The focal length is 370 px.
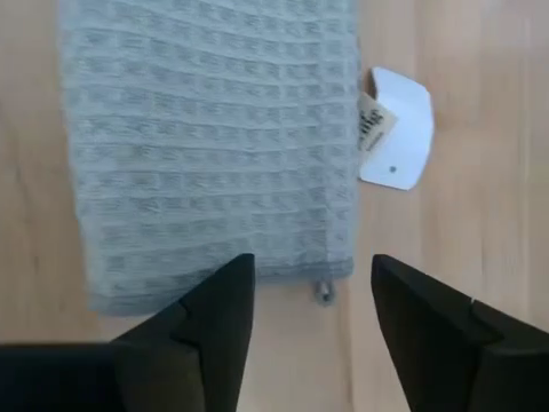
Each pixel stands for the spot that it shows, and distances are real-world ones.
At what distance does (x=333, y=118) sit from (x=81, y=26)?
0.08 m

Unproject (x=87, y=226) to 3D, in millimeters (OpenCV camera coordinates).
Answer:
(-48, 5, 96)

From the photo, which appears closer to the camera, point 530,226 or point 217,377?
point 217,377

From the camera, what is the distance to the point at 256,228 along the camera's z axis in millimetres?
121

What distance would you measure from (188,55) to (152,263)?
5.9 cm

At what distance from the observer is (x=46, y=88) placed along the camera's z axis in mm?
98

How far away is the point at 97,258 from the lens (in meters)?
0.10

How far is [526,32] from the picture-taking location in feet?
0.65

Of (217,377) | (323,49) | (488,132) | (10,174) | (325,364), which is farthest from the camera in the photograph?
(488,132)

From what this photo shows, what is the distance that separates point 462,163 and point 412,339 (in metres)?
0.13

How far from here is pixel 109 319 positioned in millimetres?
109

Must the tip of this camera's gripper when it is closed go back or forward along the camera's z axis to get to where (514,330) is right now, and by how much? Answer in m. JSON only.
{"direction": "back", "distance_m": 0.048}

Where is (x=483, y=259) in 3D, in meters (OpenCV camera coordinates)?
(0.111, 0.028, 0.193)

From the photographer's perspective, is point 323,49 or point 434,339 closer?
point 434,339

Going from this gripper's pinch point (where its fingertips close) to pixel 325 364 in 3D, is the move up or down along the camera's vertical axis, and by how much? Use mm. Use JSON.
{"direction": "down", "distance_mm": 44}

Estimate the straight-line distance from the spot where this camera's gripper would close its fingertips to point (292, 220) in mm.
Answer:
24

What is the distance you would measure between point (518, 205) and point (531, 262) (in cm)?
3.9

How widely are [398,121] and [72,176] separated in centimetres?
12.2

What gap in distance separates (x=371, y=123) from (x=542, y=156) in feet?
0.45

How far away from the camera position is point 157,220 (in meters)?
0.10

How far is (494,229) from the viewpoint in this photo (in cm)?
19.5

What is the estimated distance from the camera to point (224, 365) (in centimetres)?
7.3

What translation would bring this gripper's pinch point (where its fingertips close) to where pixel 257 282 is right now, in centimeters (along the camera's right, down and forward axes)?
(-1.8, 0.5, 1.4)

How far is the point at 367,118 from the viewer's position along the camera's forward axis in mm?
146

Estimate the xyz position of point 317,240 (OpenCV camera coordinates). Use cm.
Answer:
(1.5, 1.2, 13.1)

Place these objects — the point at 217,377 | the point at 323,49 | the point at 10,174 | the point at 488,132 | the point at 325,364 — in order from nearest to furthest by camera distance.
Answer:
the point at 217,377
the point at 10,174
the point at 323,49
the point at 325,364
the point at 488,132
